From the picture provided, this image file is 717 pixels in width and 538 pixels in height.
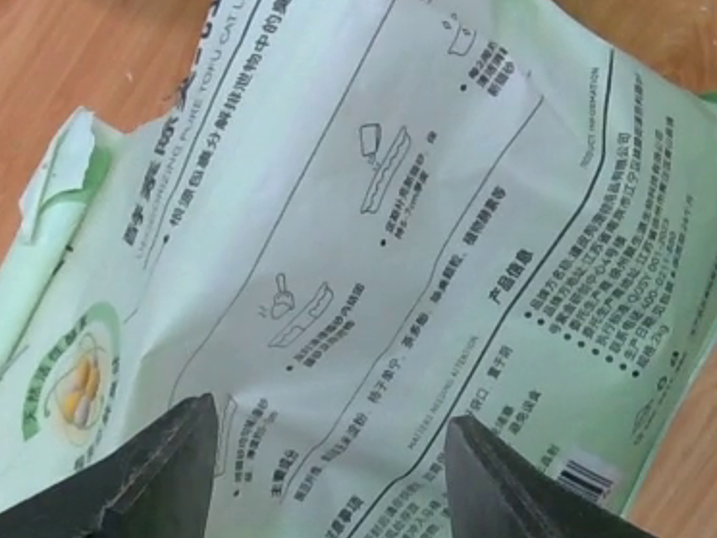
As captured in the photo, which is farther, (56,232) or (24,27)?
(24,27)

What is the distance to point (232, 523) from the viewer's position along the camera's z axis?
0.218m

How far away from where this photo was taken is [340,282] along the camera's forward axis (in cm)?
20.0

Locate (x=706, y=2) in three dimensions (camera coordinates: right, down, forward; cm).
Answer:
(14.1, -10.7, 31.7)

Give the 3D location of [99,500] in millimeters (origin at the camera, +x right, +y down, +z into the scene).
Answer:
(-32, 28, 89)

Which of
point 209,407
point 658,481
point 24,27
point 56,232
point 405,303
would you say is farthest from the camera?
point 24,27

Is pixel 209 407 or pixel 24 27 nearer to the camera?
pixel 209 407

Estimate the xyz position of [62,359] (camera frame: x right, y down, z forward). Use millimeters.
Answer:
(-86, 26, 214)

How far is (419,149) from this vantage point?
0.665 feet

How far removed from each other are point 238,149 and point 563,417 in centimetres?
11.5

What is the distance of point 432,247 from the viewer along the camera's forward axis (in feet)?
0.687

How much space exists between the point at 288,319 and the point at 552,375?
3.00 inches

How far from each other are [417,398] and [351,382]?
0.063ft

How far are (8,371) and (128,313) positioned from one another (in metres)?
0.050

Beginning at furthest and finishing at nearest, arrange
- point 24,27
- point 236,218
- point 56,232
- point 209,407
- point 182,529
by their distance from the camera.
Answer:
point 24,27, point 56,232, point 236,218, point 209,407, point 182,529

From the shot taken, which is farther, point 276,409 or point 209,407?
point 276,409

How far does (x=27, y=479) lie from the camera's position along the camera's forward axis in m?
0.202

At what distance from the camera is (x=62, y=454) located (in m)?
0.199

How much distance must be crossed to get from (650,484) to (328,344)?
152 millimetres

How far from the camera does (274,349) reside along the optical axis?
20.1cm

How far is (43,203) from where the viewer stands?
23.3 cm

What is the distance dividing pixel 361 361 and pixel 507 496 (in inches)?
4.51

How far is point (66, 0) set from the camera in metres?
0.447
